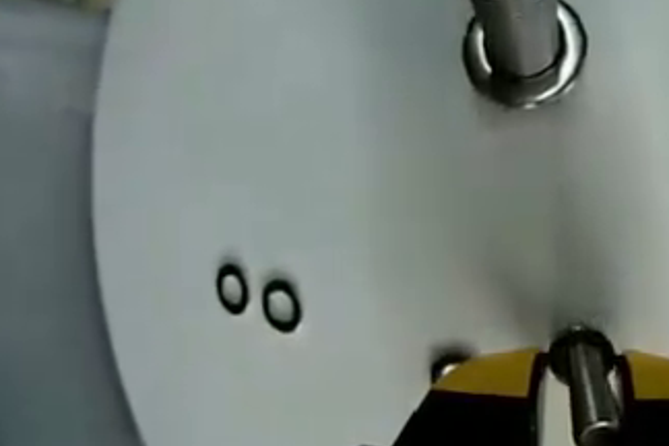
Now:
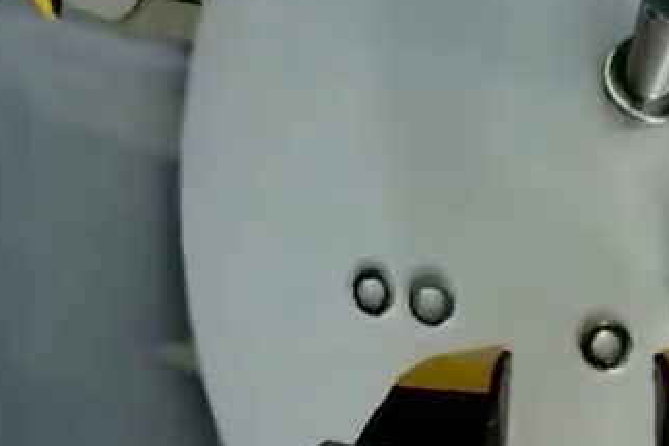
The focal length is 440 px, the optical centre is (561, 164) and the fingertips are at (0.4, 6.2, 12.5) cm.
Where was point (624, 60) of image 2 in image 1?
[487, 34]
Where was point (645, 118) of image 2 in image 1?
[519, 101]
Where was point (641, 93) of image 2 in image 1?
[512, 72]
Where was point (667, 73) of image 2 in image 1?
[530, 45]
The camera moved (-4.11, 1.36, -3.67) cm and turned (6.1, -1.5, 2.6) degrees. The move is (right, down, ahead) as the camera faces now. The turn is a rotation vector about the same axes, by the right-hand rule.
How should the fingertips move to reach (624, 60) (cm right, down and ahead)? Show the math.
In image 1: (487, 34)
Lens distortion: small
Corrected for the turn = (487, 34) rotated by (-6.1, 1.5, -2.6) degrees = (496, 87)
Shift in x = 496 - 624 = -128 px
Pixels from centre = 496 - 561 = -65 px
Depth = (focal length * move right - pixels from centre * move ahead) / shift = (440 * (-4.11) - (-65) * (-3.67)) / (-128) = (-1808.4 - 238.55) / (-128) = -2046.95 / (-128) = 16.0 cm
Right of the camera = (x - centre x) * depth / focal length = (624 - 561) * 16.0 / 440 = 2.3 cm
Down from the camera = (y - centre y) * depth / focal length = (60 - 164) * 16.0 / 440 = -3.8 cm
Offset = (right, down, depth) - fingertips = (2.3, -3.8, 16.0) - (0.4, 6.2, 12.5) = (1.9, -10.0, 3.5) cm
Between the fingers? no
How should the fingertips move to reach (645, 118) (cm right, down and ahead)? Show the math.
In image 1: (519, 101)
Lens distortion: small
Corrected for the turn = (519, 101) rotated by (-6.1, 1.5, -2.6) degrees = (529, 150)
Shift in x = 529 - 645 = -116 px
Pixels from centre = 529 - 561 = -32 px
Depth = (focal length * move right - pixels from centre * move ahead) / shift = (440 * (-4.11) - (-32) * (-3.67)) / (-116) = (-1808.4 - 117.44) / (-116) = -1925.84 / (-116) = 16.6 cm
Right of the camera = (x - centre x) * depth / focal length = (645 - 561) * 16.6 / 440 = 3.2 cm
Down from the camera = (y - centre y) * depth / focal length = (118 - 164) * 16.6 / 440 = -1.7 cm
Offset = (right, down, depth) - fingertips = (3.2, -1.7, 16.6) - (0.4, 6.2, 12.5) = (2.8, -7.9, 4.1) cm
Between the fingers? no
